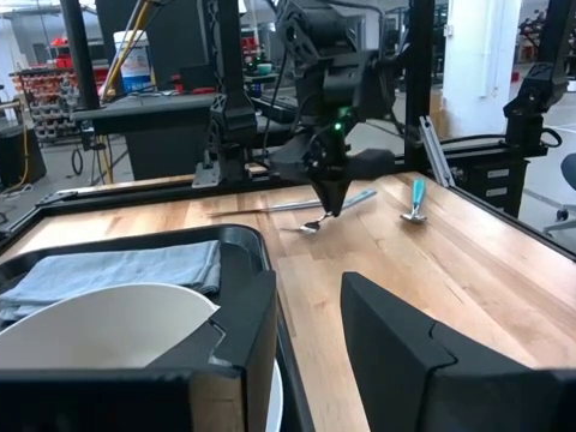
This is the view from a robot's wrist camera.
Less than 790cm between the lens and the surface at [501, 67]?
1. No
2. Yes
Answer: 2.
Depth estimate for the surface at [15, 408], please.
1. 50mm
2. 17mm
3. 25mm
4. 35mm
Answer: 4.
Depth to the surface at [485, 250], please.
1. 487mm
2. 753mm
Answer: 1.
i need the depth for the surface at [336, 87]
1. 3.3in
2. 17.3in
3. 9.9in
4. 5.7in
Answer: 2.
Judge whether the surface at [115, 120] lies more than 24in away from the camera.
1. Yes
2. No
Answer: 1.
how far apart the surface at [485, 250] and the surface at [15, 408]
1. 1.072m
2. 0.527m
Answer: 2.
